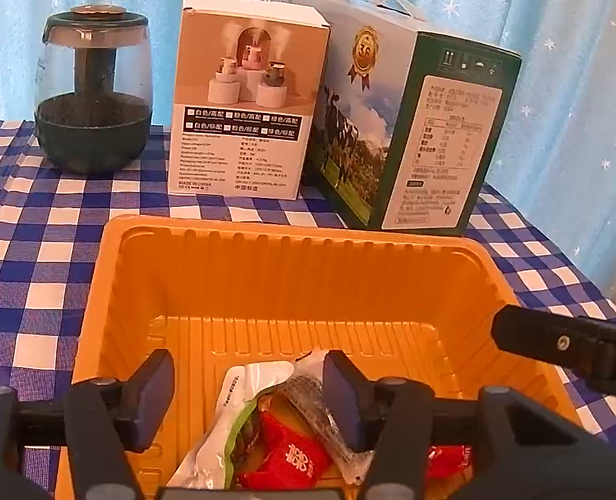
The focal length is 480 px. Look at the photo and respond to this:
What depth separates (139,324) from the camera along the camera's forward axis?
0.28 m

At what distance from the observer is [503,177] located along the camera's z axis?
2.704 feet

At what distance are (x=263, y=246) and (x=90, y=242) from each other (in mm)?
159

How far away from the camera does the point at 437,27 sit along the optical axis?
0.38m

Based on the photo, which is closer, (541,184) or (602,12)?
(602,12)

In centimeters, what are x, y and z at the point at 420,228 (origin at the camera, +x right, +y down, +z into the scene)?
(11.1, -2.0, 46.2)

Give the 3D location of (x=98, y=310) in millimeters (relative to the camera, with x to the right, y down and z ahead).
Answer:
(-105, 31, 223)

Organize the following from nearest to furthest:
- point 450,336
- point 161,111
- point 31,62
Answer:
point 450,336 < point 161,111 < point 31,62

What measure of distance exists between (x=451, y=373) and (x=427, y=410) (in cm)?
26.3

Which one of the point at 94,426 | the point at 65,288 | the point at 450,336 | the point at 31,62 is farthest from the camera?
the point at 31,62

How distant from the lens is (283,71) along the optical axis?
1.340 ft

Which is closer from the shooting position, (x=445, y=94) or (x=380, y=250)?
(x=380, y=250)

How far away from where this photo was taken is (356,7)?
42.1cm

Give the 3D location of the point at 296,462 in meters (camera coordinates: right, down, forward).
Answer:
(-0.004, 0.105, 0.221)

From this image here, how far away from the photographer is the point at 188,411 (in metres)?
0.26

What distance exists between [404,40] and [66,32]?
1.003 feet

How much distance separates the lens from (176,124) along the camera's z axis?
41.6cm

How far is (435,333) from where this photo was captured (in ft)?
1.18

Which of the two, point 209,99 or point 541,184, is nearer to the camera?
point 209,99

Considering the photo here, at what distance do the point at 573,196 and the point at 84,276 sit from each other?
85.6 centimetres

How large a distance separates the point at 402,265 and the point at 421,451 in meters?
0.27

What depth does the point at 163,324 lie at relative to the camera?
1.006 feet

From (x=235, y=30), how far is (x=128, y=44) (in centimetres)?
11.5
